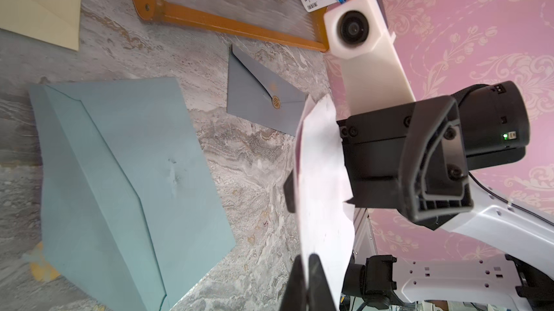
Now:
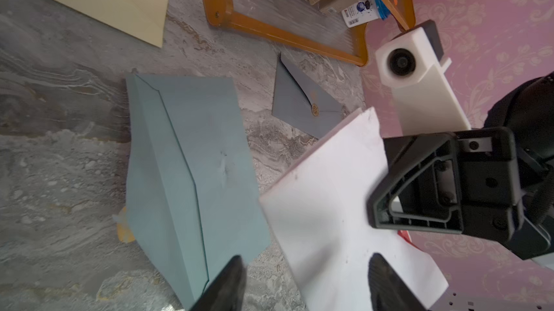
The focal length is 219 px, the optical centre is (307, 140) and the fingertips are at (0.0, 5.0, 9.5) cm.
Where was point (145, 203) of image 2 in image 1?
[71, 230]
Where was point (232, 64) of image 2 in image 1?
[174, 62]
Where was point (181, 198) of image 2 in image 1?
[122, 216]
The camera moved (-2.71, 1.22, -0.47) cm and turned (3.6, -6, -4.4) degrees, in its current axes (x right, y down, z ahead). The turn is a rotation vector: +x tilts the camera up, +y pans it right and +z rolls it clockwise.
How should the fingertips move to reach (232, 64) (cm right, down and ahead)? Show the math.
In image 1: (174, 62)
Lens distortion: small
With the camera's turn undone = (174, 62) rotated by (-3.6, 6, 4.4) degrees = (211, 73)
Shift in x = 211 - 232 = -21 px
Pixels from centre = 211 - 307 = -96 px
Depth = (focal length * move right - pixels from centre * move ahead) / shift = (219 * (-2.71) - (-96) * (-0.47)) / (-21) = (-593.49 - 45.12) / (-21) = -638.61 / (-21) = 30.4 cm
Right of the camera ≈ -10.4 cm
Down from the camera ≈ -9.9 cm
Offset = (right, down, depth) - fingertips = (-10.4, -9.9, 30.4) - (0.0, 5.0, 9.5) = (-10.4, -14.9, 20.9) cm
Between the fingers? no
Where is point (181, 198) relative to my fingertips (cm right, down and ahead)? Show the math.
In image 1: (122, 216)
Lens distortion: small
With the camera's turn undone = (122, 216) rotated by (-3.6, 6, 4.4) degrees = (150, 212)
Shift in x = 150 - 181 = -31 px
Pixels from centre = 150 - 307 = -157 px
Depth = (focal length * move right - pixels from centre * move ahead) / shift = (219 * (-2.71) - (-157) * (-0.47)) / (-31) = (-593.49 - 73.79) / (-31) = -667.28 / (-31) = 21.5 cm
Right of the camera ≈ -12.4 cm
Down from the camera ≈ 5.3 cm
Offset = (right, down, depth) - fingertips = (-12.4, 5.3, 21.5) - (0.0, 5.0, 9.5) = (-12.4, 0.3, 12.0) cm
Between the fingers? no
